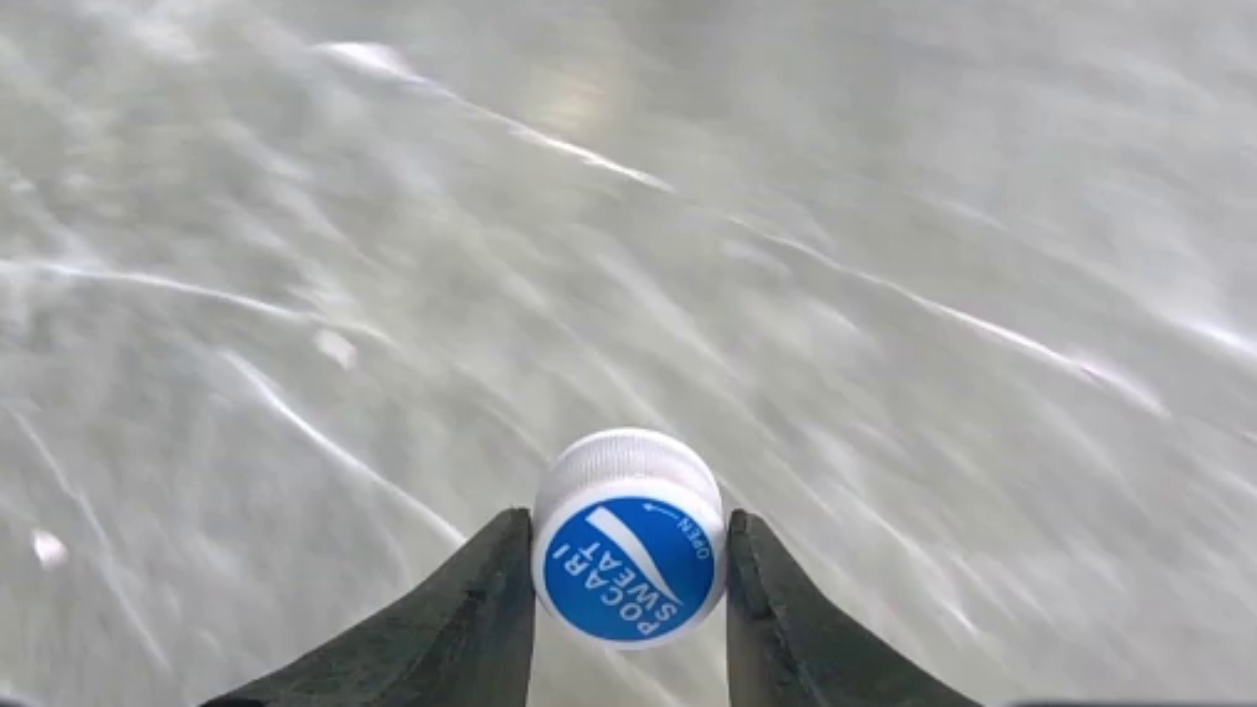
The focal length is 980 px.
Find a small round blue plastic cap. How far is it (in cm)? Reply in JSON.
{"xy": [630, 527], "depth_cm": 13.6}
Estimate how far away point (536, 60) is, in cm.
30.3
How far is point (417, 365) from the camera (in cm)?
31.5
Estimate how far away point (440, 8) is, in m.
0.292
